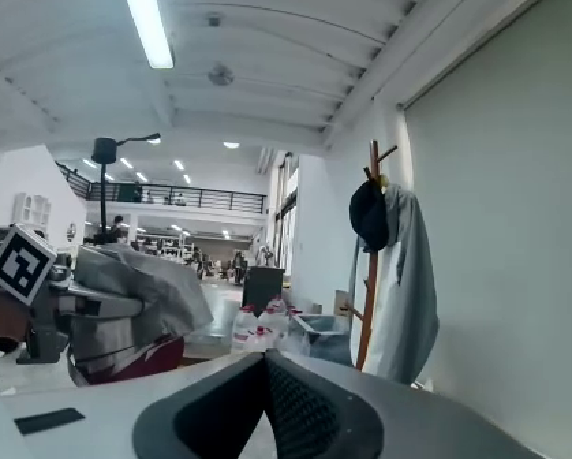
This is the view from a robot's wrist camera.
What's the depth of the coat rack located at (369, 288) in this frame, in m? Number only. 0.692
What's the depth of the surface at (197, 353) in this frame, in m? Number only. 1.758
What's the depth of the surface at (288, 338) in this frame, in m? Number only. 1.513
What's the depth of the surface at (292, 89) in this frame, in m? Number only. 1.918
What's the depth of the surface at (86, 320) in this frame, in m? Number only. 0.171
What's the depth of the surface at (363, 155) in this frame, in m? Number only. 1.855
